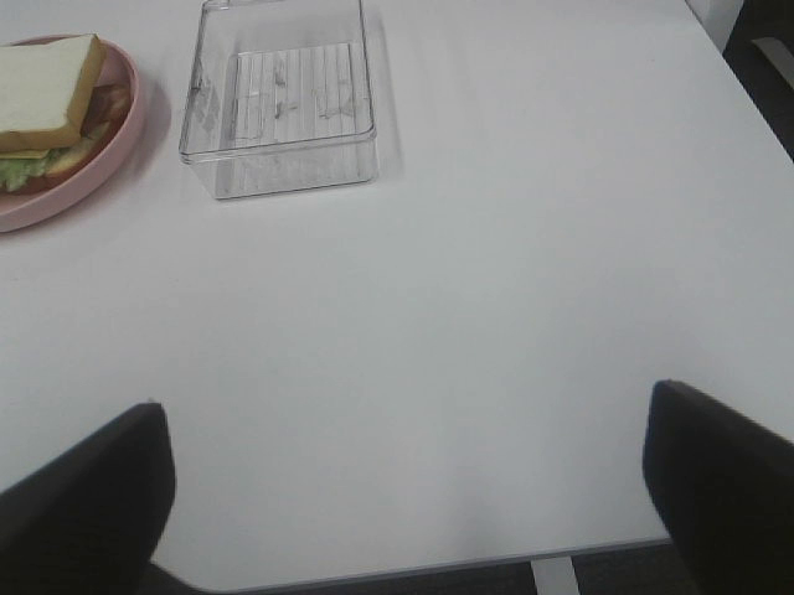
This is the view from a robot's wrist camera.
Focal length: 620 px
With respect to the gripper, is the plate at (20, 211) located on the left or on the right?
left

